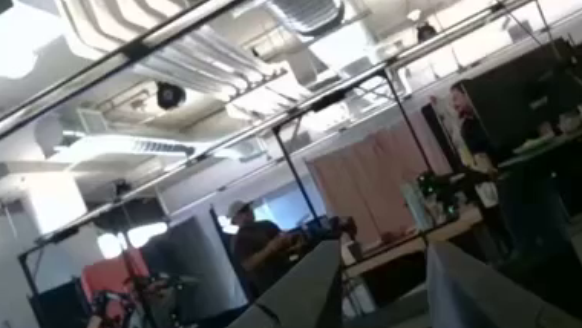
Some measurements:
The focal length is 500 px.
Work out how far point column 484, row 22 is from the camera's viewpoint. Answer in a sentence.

The photo places point column 484, row 22 at a depth of 4.93 meters.

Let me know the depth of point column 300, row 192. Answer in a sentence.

The z-distance from the camera to point column 300, row 192 is 5.06 meters.

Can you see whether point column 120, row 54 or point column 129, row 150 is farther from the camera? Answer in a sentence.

Ranking point column 120, row 54 and point column 129, row 150 by depth, the farther comes out as point column 129, row 150.

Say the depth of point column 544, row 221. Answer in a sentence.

The photo places point column 544, row 221 at a depth of 2.70 meters.

